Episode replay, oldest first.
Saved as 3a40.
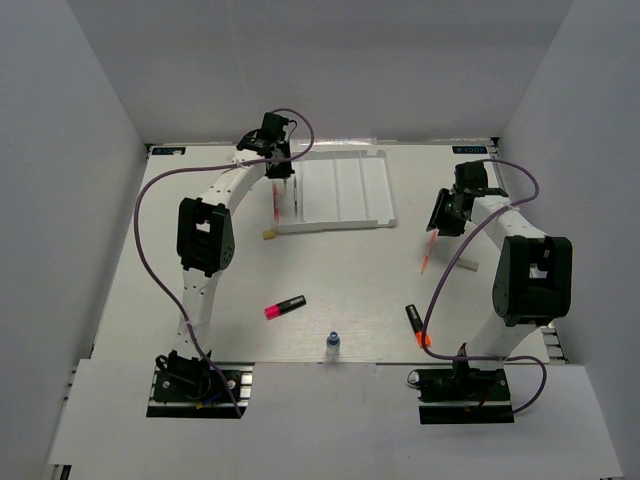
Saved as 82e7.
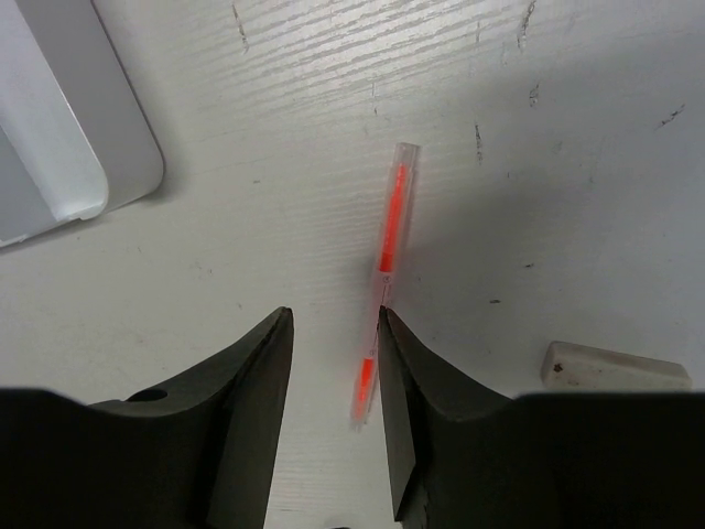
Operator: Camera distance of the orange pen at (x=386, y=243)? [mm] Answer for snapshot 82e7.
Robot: 191
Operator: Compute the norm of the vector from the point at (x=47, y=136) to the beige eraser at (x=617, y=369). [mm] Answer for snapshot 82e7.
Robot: 281
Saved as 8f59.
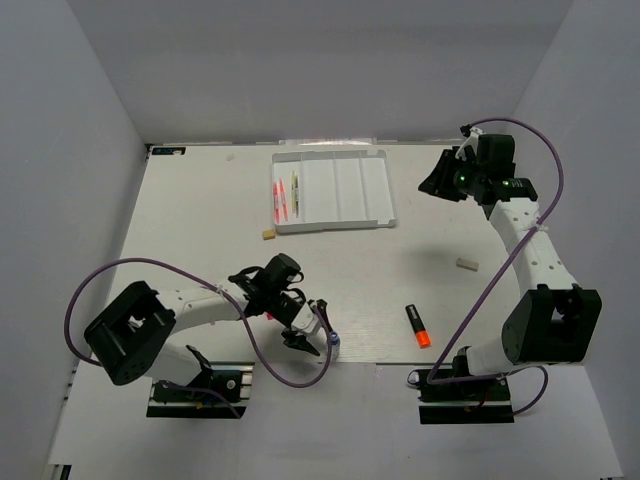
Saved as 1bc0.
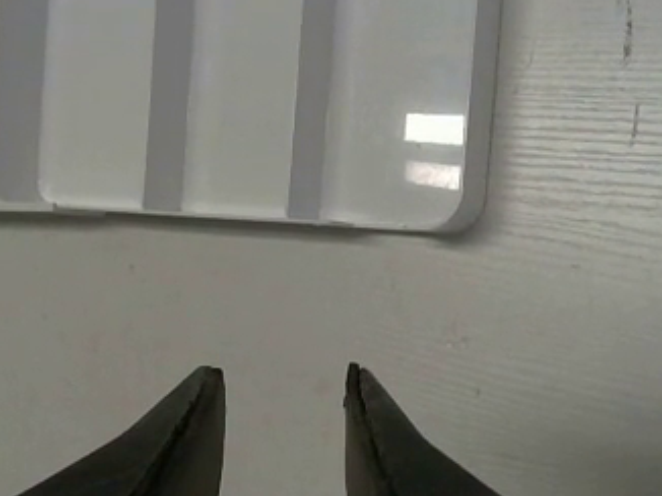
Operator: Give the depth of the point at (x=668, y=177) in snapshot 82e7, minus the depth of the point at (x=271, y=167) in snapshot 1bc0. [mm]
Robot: -238
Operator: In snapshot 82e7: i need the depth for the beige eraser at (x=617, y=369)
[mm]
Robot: 179
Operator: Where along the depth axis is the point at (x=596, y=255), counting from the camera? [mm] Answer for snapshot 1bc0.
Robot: 329
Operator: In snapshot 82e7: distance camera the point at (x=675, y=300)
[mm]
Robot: 172
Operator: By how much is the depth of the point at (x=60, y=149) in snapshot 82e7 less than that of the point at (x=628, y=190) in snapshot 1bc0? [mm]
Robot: 117
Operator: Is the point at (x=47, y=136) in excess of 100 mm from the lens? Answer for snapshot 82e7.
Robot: Yes.
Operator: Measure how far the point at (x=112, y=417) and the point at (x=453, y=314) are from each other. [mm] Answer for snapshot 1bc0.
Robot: 205
